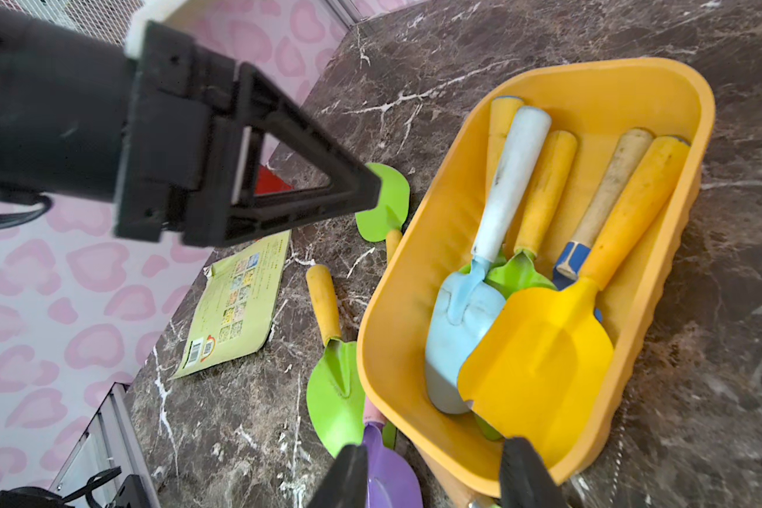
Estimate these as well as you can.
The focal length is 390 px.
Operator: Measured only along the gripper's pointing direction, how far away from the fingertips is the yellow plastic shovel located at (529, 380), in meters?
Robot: ~0.101m
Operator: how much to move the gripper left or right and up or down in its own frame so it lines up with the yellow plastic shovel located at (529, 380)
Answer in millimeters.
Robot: right 57mm / down 74mm
